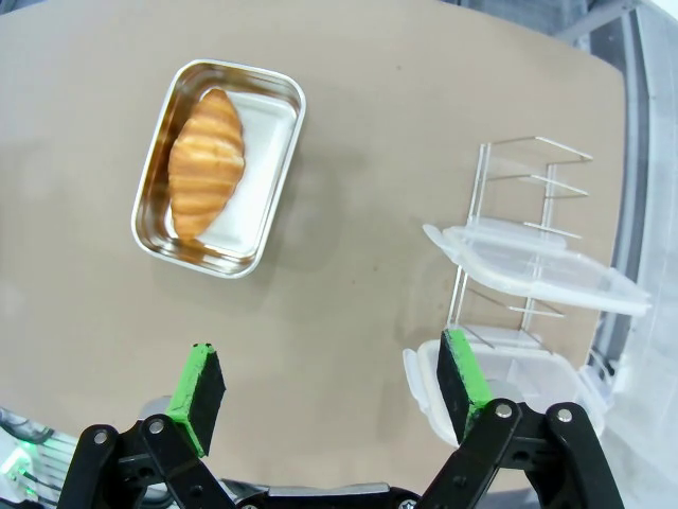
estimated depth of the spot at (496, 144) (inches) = 15.0
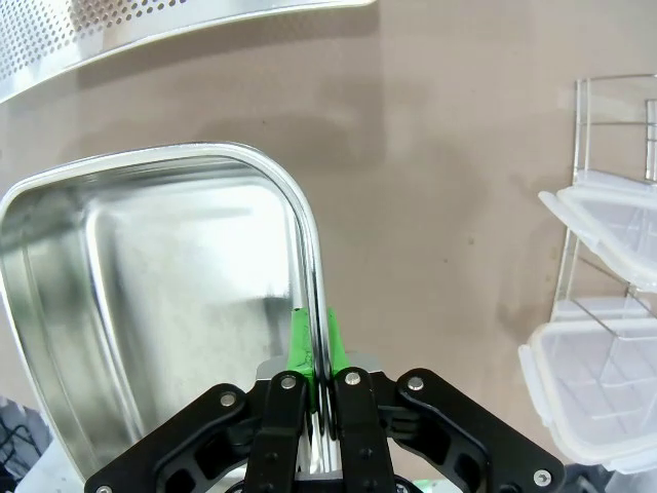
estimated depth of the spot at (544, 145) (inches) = 10.4
